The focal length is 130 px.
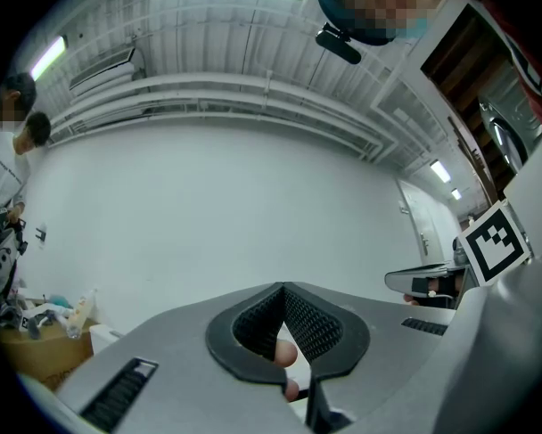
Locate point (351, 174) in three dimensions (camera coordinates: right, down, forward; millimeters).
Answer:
(887, -475, 1306)

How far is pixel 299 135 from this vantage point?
1390mm

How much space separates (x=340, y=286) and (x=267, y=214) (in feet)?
2.280

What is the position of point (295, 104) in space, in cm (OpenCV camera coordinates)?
(22.2, -106.8, 104.3)

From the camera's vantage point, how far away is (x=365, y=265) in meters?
0.884

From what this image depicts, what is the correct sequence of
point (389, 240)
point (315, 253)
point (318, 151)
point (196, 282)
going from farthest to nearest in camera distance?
point (318, 151) > point (389, 240) > point (315, 253) > point (196, 282)

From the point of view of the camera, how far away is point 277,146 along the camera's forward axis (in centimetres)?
121.8

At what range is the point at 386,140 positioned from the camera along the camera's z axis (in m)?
1.267

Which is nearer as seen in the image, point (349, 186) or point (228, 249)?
point (228, 249)

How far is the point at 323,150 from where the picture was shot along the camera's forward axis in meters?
1.363

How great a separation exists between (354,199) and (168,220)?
151.1 centimetres

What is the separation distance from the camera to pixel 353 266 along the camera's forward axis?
85.9cm

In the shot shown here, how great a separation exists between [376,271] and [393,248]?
1.297ft

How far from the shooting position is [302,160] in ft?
3.949

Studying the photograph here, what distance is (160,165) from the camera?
88.5 cm

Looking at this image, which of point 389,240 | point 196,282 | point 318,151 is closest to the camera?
point 196,282

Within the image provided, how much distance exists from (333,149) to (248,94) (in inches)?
44.02

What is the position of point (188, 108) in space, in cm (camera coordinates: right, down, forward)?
(-87.3, -113.1, 105.7)

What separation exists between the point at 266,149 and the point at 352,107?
1.217m

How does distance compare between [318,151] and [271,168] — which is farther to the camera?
[318,151]

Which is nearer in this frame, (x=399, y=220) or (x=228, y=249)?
(x=228, y=249)

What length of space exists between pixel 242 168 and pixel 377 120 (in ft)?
5.882

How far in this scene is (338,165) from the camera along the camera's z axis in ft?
4.301
